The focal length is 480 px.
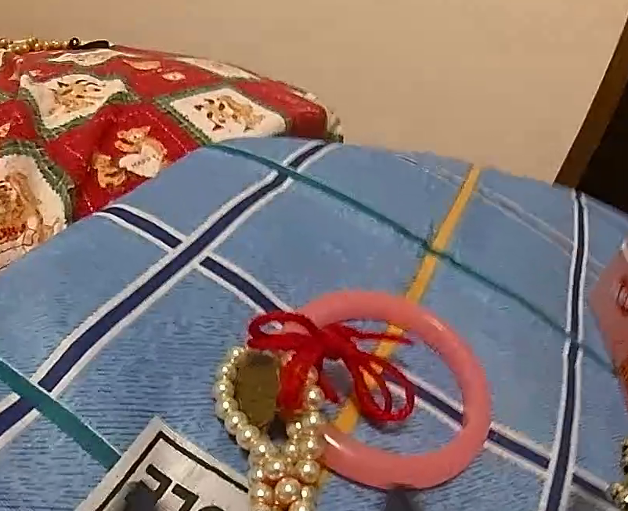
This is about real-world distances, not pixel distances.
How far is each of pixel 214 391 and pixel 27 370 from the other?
0.181 ft

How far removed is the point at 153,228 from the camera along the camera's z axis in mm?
178

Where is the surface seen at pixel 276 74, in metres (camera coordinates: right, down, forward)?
(-0.092, -0.519, 1.300)

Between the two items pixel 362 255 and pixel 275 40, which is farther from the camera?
pixel 275 40

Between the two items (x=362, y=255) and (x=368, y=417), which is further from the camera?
(x=362, y=255)

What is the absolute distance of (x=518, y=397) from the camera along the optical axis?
0.167 meters

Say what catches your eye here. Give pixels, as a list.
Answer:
- pink bangle (417,465)

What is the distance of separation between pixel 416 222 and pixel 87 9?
1.520 meters

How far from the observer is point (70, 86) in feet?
1.010

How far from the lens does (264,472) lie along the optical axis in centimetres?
11.5

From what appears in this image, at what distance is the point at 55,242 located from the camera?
16.1cm

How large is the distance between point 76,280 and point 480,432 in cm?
14.5

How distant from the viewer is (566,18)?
976 mm

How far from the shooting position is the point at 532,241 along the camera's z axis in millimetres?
253

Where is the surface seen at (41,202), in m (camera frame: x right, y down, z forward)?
(-0.131, -0.032, 0.210)

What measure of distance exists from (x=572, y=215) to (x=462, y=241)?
0.124 m

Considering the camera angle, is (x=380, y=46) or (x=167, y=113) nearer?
(x=167, y=113)

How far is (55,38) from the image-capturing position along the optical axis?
4.481 feet
